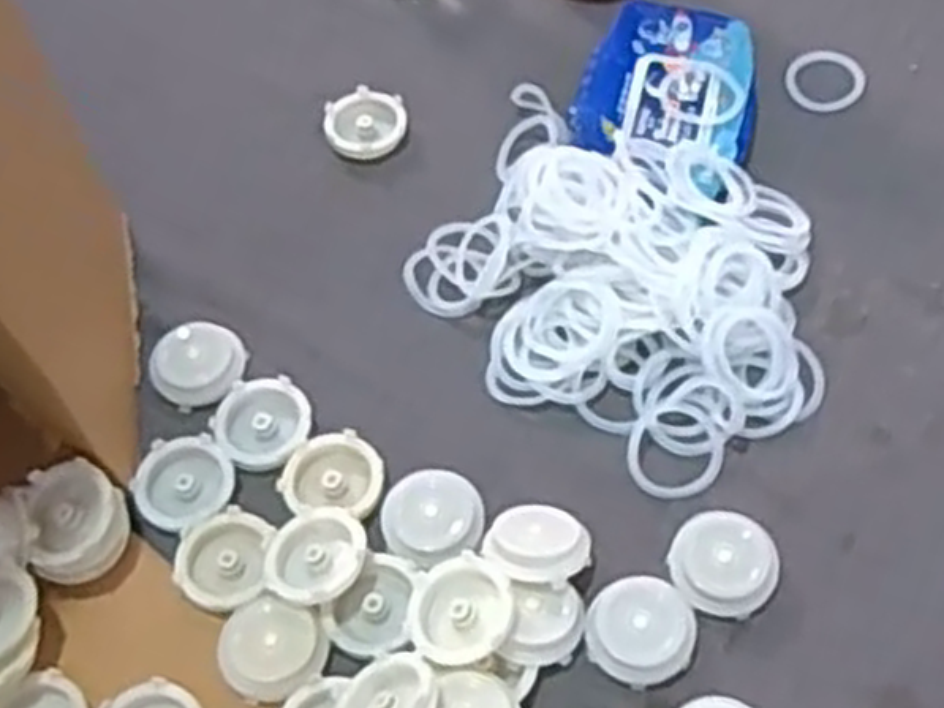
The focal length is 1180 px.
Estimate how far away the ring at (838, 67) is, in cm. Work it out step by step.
Opposite edges: (781, 82), (868, 82)
True size ≈ 6.3 cm
Size in pixels = 868 - 781 = 87 px
Depth = focal length * true size / size in pixels = 1180 * 6.3 / 87 = 85.4 cm
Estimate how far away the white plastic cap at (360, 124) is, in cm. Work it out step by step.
Opposite edges: (321, 123), (409, 123)
True size ≈ 6.4 cm
Size in pixels = 409 - 321 = 88 px
Depth = focal length * true size / size in pixels = 1180 * 6.4 / 88 = 85.8 cm
